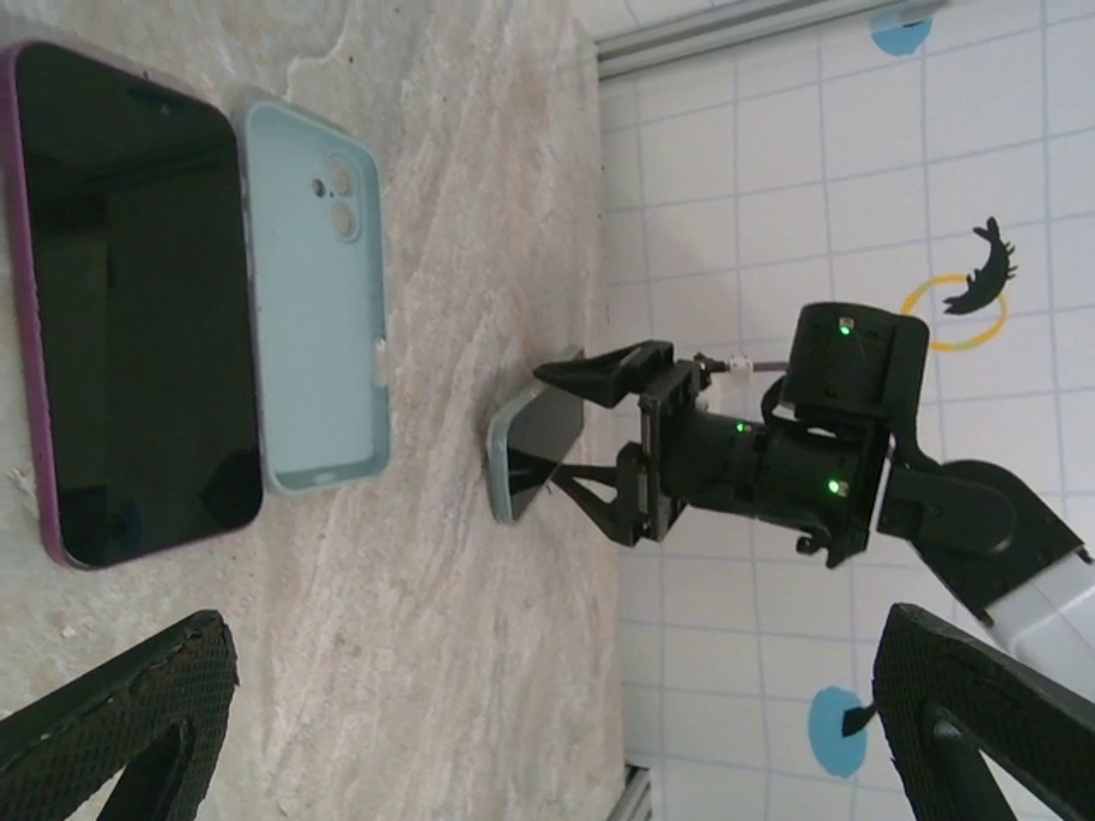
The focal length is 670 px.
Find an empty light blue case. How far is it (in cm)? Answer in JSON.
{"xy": [317, 291], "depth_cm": 28.3}
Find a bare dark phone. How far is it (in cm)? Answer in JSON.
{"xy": [129, 308], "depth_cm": 19.9}
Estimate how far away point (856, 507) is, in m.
0.35
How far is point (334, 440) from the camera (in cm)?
28.9
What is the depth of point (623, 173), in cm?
69.7
